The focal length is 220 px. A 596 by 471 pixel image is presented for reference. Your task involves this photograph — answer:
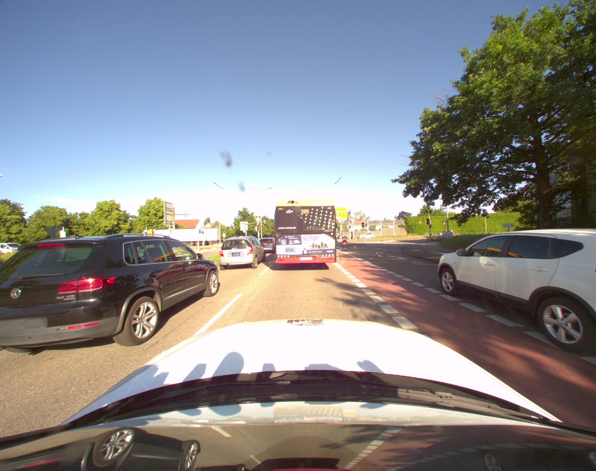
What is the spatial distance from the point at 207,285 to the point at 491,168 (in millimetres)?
14518

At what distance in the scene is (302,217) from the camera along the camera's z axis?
917 cm

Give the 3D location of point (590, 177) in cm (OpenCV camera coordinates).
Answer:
(1732, -338, 1341)

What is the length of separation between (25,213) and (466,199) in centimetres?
10000

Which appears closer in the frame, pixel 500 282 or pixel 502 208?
pixel 500 282

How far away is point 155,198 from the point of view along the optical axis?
2268 inches

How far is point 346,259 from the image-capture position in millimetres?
13430

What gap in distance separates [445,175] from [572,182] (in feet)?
26.1

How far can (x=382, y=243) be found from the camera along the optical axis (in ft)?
97.4

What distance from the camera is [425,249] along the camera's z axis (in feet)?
57.2

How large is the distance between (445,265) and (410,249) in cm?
1444

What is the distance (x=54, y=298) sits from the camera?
2.71m

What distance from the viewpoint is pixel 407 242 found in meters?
29.7

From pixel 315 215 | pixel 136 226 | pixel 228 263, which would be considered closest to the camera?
pixel 315 215

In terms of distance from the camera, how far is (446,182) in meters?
13.2

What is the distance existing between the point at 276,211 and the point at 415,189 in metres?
10.1

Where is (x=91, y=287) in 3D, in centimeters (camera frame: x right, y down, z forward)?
(-265, 66, 280)

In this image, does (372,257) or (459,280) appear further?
(372,257)

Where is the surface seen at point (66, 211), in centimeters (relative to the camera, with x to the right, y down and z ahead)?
(-7023, -665, 6641)

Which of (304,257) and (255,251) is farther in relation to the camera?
(255,251)

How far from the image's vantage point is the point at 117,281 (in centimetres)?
300

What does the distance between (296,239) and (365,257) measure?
6.95 meters

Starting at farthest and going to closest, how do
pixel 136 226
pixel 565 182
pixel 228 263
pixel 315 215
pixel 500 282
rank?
1. pixel 136 226
2. pixel 565 182
3. pixel 228 263
4. pixel 315 215
5. pixel 500 282
